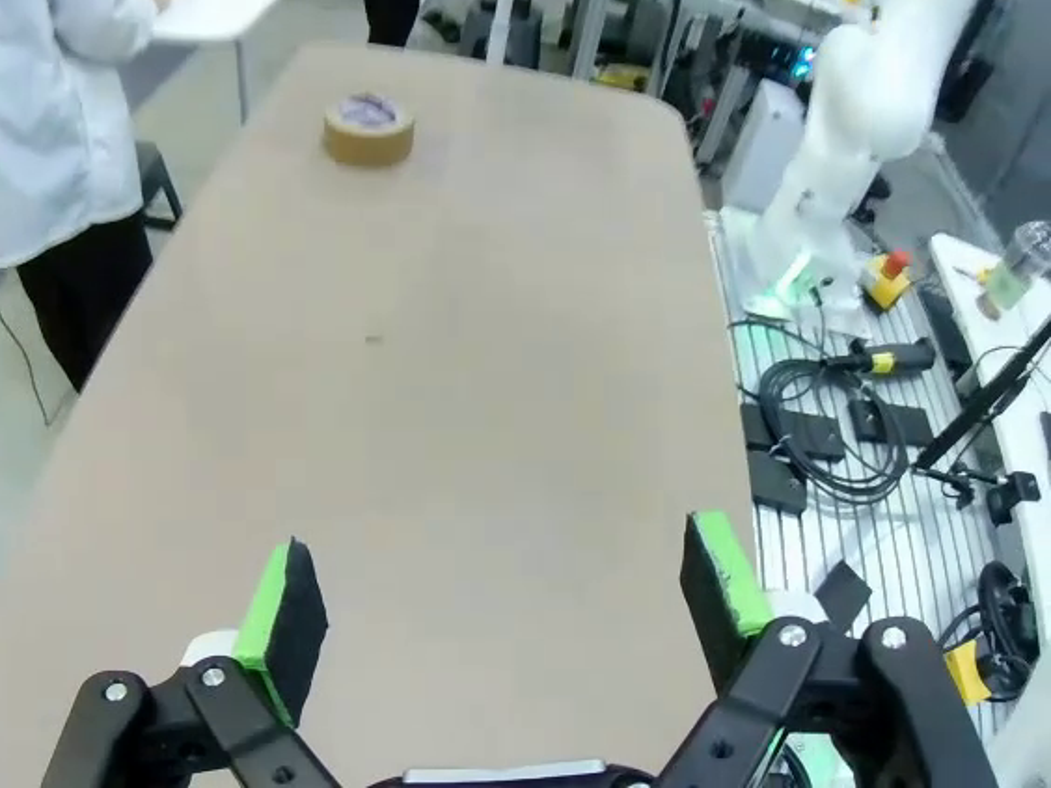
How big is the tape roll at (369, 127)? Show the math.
Physical size ≈ 10.3 cm
Edge pixels: (325, 130), (412, 130)
Size in the image = 412 − 325 = 87 px
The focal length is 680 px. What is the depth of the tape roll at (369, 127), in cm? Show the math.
Distance from the camera = focal length × physical size / size in the image = 680 × 10.3 / 87 = 80.5 cm
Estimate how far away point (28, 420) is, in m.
1.46
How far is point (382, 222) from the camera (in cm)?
71.9
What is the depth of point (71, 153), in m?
0.74
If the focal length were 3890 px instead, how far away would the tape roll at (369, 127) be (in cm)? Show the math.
Distance from the camera = focal length × physical size / size in the image = 3890 × 10.3 / 87 = 460.5 cm
